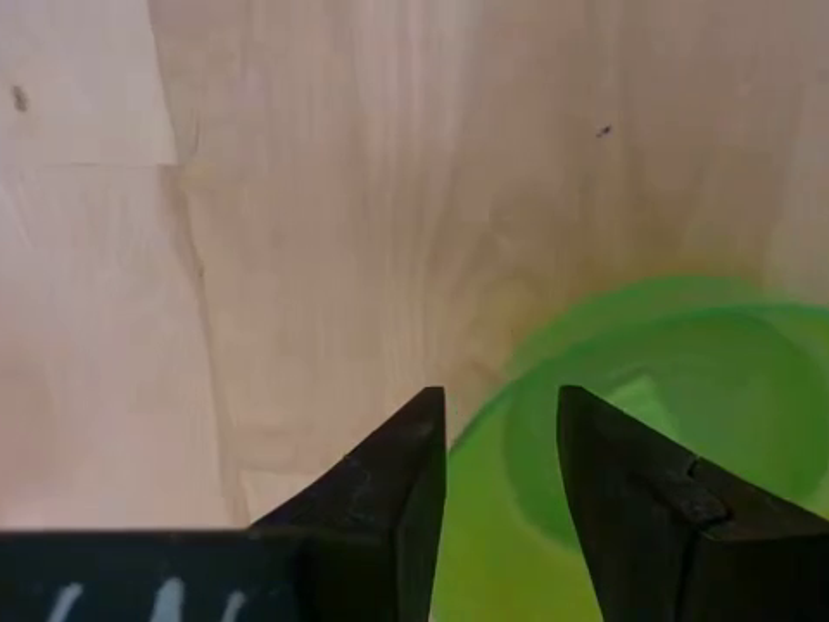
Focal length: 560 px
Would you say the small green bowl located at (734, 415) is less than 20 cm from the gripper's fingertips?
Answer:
yes
